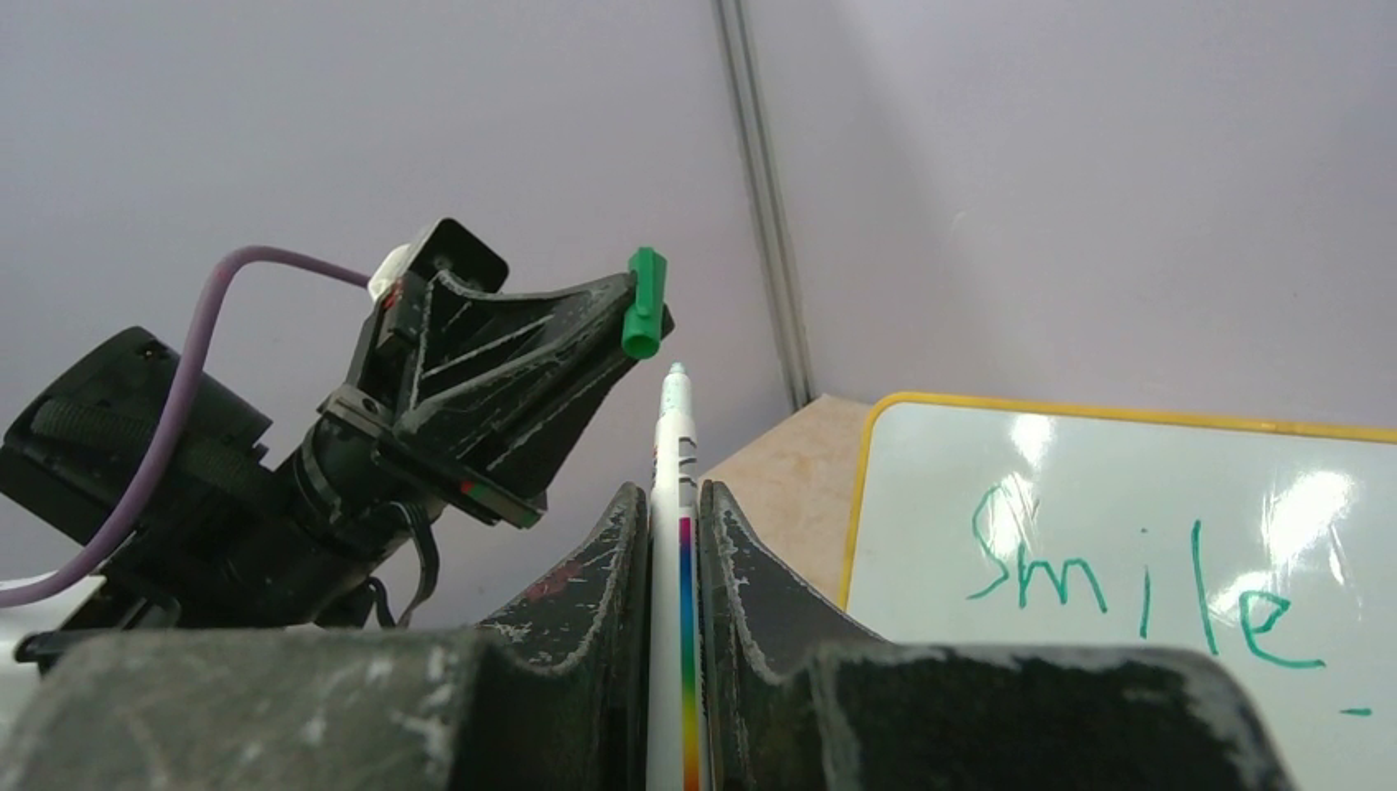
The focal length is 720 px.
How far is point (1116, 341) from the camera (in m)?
0.676
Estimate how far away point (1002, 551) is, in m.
0.379
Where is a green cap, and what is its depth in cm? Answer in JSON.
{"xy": [643, 328], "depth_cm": 20.5}
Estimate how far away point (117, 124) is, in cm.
51.0
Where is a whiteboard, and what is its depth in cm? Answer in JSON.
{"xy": [1060, 526], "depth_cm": 36.5}
